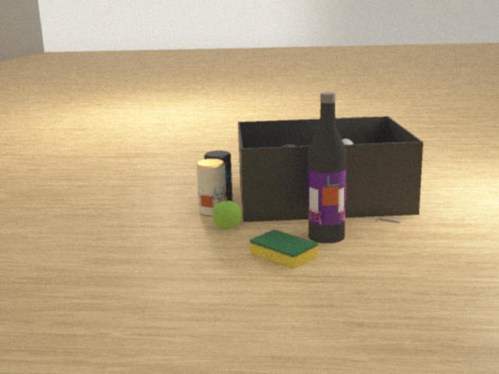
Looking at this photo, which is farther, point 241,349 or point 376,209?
point 376,209

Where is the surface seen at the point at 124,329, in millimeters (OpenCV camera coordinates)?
(-194, 221, 956)

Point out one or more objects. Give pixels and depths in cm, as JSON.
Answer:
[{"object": "can", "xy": [210, 185], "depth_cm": 140.2}, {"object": "sponge", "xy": [284, 248], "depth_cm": 116.3}]

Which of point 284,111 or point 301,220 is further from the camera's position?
point 284,111

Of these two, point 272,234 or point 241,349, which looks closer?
point 241,349

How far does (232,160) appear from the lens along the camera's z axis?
1.91 meters

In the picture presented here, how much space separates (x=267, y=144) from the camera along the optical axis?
1.64m

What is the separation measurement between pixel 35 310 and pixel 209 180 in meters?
0.51

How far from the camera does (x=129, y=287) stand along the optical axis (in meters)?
1.09

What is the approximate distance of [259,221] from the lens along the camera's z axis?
54.64 inches

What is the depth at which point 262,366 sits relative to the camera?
850 millimetres

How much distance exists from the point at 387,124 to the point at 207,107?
1.33 meters

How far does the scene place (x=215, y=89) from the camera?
131.42 inches

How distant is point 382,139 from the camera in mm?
1648

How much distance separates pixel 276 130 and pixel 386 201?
385 mm

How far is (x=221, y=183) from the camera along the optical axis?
55.58 inches

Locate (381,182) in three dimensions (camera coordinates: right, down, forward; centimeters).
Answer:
(29.5, -1.0, 137.3)

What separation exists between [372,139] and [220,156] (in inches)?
17.26
